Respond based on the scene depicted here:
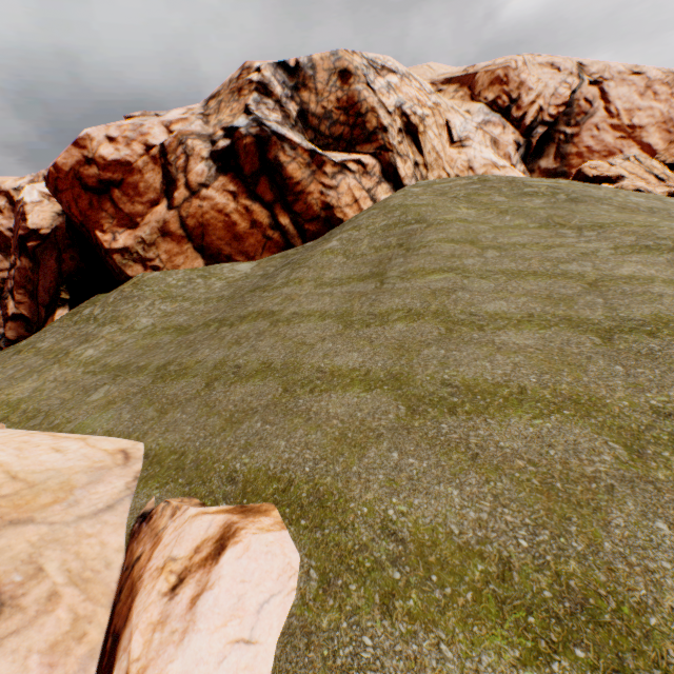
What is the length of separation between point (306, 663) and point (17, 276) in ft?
132

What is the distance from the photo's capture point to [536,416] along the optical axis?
524 cm

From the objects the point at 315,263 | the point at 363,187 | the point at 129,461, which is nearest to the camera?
the point at 129,461

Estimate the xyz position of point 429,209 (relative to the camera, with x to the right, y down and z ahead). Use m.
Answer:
(5.26, -7.31, 19.25)

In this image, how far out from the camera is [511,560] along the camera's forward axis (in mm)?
3621

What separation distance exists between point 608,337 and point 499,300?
9.25ft

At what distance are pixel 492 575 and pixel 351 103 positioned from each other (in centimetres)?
2928

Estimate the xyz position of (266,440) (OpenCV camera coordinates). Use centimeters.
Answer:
(-132, 196, 638)

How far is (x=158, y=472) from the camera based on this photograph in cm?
677

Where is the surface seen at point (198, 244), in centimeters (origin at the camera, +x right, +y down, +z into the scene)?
(-986, -656, 2398)

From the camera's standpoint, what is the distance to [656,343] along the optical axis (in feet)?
20.2

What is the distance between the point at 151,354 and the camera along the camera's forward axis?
14172 mm

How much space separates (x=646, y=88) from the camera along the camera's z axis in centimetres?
3991

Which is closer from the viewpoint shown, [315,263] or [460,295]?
[460,295]

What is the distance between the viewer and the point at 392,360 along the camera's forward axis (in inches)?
304

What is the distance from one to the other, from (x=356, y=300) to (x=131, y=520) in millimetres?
8502

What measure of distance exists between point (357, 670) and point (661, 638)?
2.60m

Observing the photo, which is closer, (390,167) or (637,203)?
(637,203)

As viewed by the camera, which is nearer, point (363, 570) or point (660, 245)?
point (363, 570)

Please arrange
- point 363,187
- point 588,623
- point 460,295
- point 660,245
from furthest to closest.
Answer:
point 363,187, point 660,245, point 460,295, point 588,623

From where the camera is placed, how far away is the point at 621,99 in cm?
3966

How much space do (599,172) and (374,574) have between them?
3966cm

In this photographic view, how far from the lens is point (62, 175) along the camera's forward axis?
2439 centimetres
